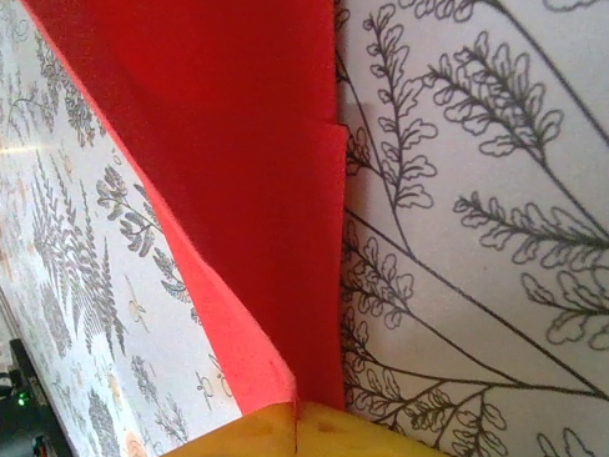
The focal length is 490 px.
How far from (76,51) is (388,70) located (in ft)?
0.181

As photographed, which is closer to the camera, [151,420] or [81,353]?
[151,420]

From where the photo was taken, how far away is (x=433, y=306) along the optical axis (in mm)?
67

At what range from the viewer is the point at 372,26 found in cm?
6.6

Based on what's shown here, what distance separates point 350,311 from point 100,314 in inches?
6.43

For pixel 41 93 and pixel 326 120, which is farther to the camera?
pixel 41 93

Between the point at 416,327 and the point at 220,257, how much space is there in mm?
34

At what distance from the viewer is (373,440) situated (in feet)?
0.241

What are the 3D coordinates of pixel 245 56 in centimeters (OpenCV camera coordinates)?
(-0.9, -2.7, 7.6)

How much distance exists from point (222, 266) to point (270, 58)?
0.034 metres

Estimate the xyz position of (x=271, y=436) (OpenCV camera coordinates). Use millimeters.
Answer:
(-5, 32, 75)

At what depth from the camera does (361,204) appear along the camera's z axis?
7.4 cm

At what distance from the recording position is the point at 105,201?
17.0cm

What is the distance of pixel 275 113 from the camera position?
7.6 centimetres

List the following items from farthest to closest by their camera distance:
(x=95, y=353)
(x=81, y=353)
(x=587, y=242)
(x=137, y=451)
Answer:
(x=81, y=353) > (x=95, y=353) > (x=137, y=451) > (x=587, y=242)

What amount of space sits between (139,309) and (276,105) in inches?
4.52

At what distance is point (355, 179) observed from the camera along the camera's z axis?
0.074m

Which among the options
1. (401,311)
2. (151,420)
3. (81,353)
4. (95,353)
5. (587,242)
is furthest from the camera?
(81,353)

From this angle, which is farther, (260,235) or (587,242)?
(260,235)

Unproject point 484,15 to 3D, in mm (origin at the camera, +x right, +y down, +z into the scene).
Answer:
(20, -23, 54)

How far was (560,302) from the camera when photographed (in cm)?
5.3

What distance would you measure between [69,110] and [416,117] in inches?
6.37

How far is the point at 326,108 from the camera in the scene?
7.3cm
